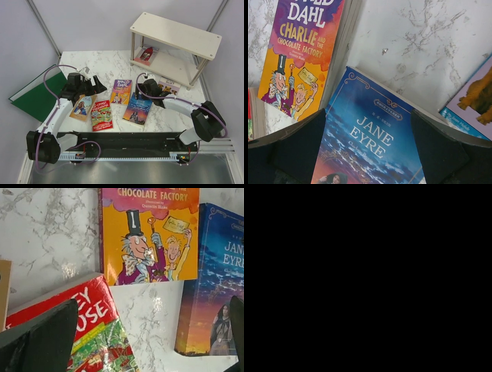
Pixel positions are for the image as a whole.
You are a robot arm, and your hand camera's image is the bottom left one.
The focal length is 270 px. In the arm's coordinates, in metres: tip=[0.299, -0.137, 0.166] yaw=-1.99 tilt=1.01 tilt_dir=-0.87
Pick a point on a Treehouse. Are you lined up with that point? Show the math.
Treehouse: pixel (98, 371)
Spot straight below the gripper: (76, 287)
Offset right in the picture ≈ 0.024 m
Offset up in the picture ≈ -0.090 m
Picture right, in the arm's axes = (cos(yaw), sin(yaw)) = (cos(-1.99), sin(-1.99)) = (-0.407, -0.913)
Picture up, in the arm's axes = (-sin(yaw), cos(yaw)) = (0.913, -0.407)
Move = offset right · picture right + offset up · picture up = 0.024 · (-0.407, -0.913) + (-0.090) · (0.913, -0.407) = (-0.092, 0.015) m
Goal = tip + move = (0.299, -0.137) + (-0.092, 0.015) = (0.207, -0.122) m
Distance to move = √((-0.092)² + 0.015²) = 0.093 m
Lined up (within 0.02 m)? 0.093 ≥ 0.02, so no
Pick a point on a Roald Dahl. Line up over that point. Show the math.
Roald Dahl: pixel (148, 195)
Spot straight below the gripper: (76, 287)
Offset right in the picture ≈ 0.087 m
Offset up in the picture ≈ 0.104 m
Picture right, in the arm's axes = (cos(yaw), sin(yaw)) = (cos(-1.99), sin(-1.99)) = (-0.407, -0.913)
Picture up, in the arm's axes = (-sin(yaw), cos(yaw)) = (0.913, -0.407)
Move = offset right · picture right + offset up · picture up = 0.087 · (-0.407, -0.913) + 0.104 · (0.913, -0.407) = (0.060, -0.122) m
Goal = tip + move = (0.299, -0.137) + (0.060, -0.122) = (0.359, -0.259) m
Distance to move = √(0.060² + (-0.122)²) = 0.136 m
Lined up before moving (within 0.02 m)? 0.136 ≥ 0.02, so no
